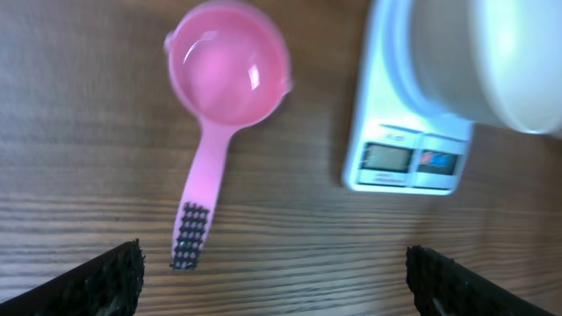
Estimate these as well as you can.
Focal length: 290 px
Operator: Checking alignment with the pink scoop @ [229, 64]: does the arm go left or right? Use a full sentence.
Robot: Relative to the end effector, the pink scoop @ [229, 64] falls on the left.
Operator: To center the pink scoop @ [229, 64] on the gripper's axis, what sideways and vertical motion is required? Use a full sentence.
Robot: The alignment correction needed for the pink scoop @ [229, 64] in the gripper's frame is 3.6 centimetres to the left and 4.4 centimetres up.
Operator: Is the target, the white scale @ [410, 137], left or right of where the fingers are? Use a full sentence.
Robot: In the photo, the white scale @ [410, 137] is found to the right of the gripper.
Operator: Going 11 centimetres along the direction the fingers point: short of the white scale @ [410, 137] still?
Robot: yes
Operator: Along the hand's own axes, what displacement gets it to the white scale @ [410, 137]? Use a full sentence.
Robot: The fingertips will meet the white scale @ [410, 137] after a gripper-frame move of 12.0 centimetres to the right, 2.6 centimetres down and 17.5 centimetres forward.
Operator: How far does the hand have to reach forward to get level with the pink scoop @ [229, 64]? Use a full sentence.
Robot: The forward distance from the fingertips along the tool axis to the pink scoop @ [229, 64] is 13.6 centimetres.
